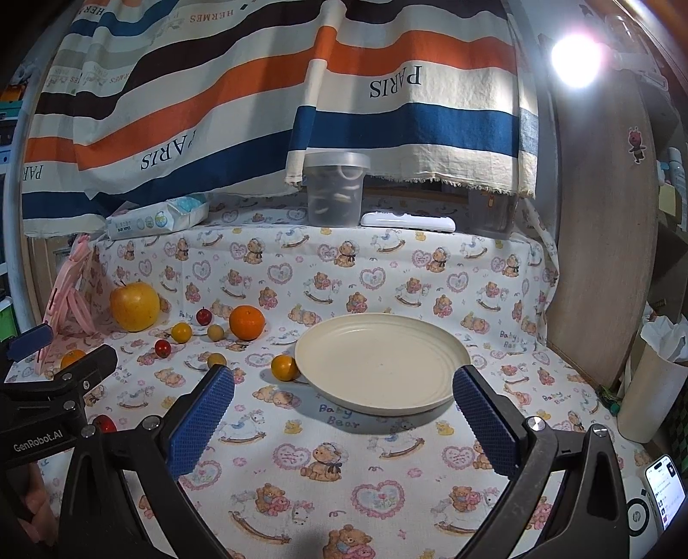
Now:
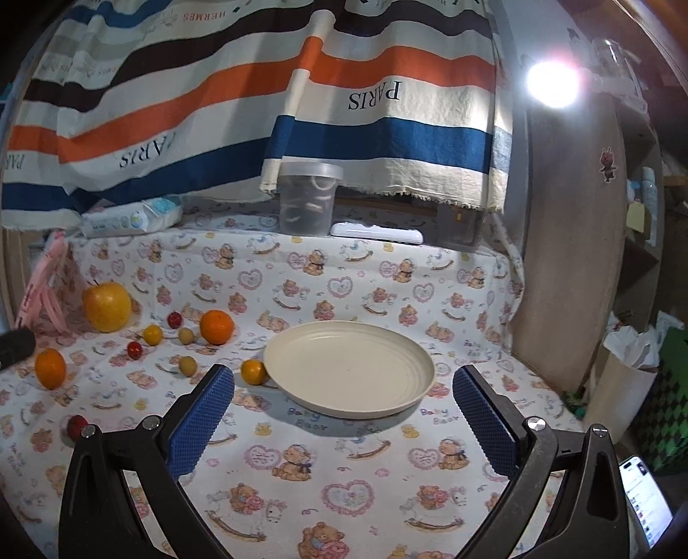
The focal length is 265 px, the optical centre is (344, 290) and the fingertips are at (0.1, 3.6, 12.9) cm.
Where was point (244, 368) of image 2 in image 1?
[275, 364]
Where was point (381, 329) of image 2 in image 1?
[415, 320]
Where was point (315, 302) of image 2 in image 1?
[347, 294]
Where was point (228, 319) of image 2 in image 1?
[259, 315]
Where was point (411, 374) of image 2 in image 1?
[446, 367]
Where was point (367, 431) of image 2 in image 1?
[400, 429]
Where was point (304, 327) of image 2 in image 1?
[335, 320]
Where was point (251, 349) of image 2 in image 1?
[283, 344]
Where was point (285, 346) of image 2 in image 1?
[315, 341]
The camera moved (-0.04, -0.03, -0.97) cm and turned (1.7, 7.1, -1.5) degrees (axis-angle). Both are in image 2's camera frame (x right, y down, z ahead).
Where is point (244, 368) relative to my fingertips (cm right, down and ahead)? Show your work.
Same point in image 1: (275, 364)
Lens distortion: small
Without the rotation = (275, 364) rotated by (-1.7, -7.1, 1.5) degrees = (236, 374)
Parallax in x = 236 − 244 = -8 px, too small to triangulate
Estimated depth ≈ 25.6 cm
Right of the camera ≈ -10.5 cm
Down from the camera ≈ 8.3 cm
From the fingertips = (right, down, depth) − fingertips = (-10.5, 8.3, 25.6) − (0.1, 3.6, 12.9) = (-10.6, 4.7, 12.7) cm
Between the fingers? no
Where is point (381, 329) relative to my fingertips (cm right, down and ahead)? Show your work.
Same point in image 1: (415, 320)
Lens distortion: small
Without the rotation = (415, 320) rotated by (-1.7, -7.1, 1.5) degrees = (380, 329)
Parallax in x = 380 − 381 = -1 px, too small to triangulate
Estimated depth ≈ 37.7 cm
Right of the camera = (x − centre x) × depth ÷ focal length = (381 − 344) × 37.7 ÷ 265 = 5.3 cm
Down from the camera = (y − centre y) × depth ÷ focal length = (329 − 290) × 37.7 ÷ 265 = 5.5 cm
From the fingertips = (right, down, depth) − fingertips = (5.3, 5.5, 37.7) − (0.1, 3.6, 12.9) = (5.2, 1.9, 24.8) cm
Between the fingers? no
